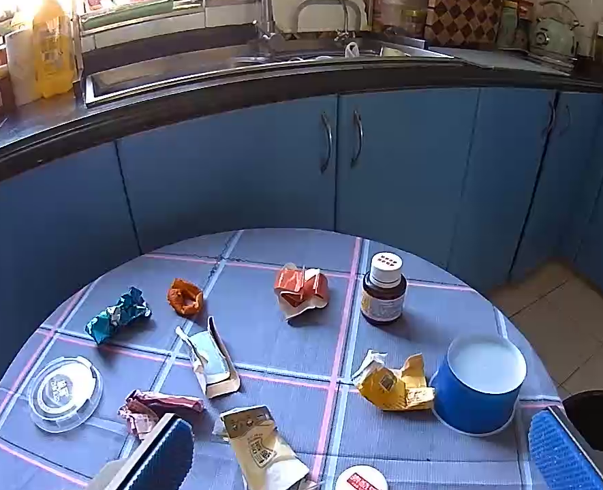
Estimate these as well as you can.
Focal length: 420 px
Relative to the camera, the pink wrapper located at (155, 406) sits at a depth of 33.5 cm.
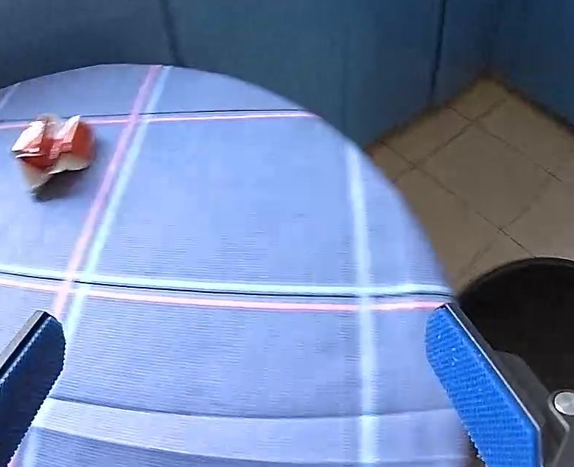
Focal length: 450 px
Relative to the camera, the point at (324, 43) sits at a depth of 82.7 cm.
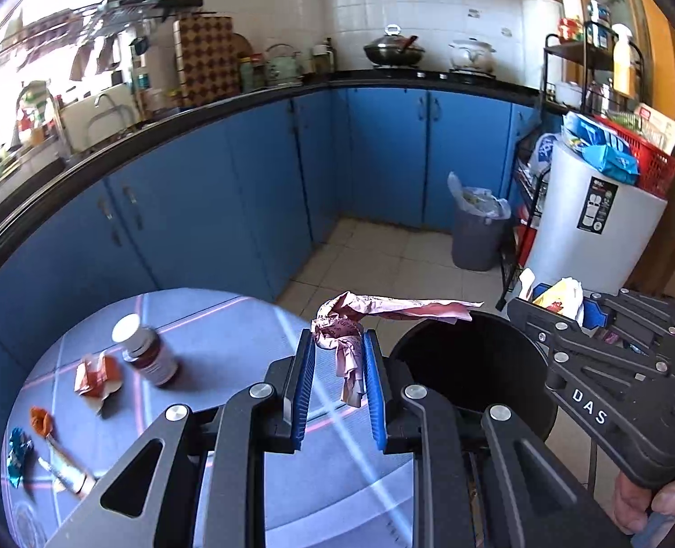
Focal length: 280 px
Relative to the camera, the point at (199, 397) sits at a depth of 20.4 cm.
